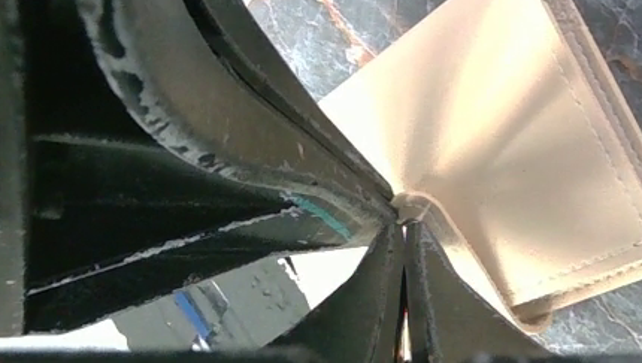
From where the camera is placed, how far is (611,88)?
13.5 centimetres

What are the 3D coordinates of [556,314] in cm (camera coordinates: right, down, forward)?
(6.0, 3.4, 16.0)

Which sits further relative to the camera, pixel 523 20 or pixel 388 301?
pixel 523 20

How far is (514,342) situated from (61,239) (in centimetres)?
7.4

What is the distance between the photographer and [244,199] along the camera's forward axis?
0.401ft

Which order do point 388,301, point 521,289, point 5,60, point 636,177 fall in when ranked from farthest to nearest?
1. point 521,289
2. point 636,177
3. point 388,301
4. point 5,60

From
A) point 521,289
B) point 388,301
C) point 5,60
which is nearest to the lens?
point 5,60

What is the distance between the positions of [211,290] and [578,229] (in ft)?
0.554

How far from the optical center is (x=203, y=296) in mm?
271

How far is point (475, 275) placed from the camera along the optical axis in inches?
5.84

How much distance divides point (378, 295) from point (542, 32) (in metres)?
0.069

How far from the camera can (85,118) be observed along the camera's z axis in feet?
0.259

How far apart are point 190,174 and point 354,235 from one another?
4.8 cm

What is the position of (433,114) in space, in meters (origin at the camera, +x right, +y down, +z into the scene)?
(0.027, -0.016, 0.149)

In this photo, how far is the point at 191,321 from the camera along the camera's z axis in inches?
10.84

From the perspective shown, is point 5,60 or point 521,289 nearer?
point 5,60

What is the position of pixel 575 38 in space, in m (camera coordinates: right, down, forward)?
(0.058, -0.033, 0.140)

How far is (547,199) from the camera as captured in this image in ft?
0.442

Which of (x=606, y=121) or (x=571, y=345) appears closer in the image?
(x=606, y=121)

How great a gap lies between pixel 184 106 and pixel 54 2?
0.016 m

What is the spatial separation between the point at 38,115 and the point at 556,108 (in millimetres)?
98

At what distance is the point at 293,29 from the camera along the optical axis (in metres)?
0.210

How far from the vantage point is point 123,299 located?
0.429 ft
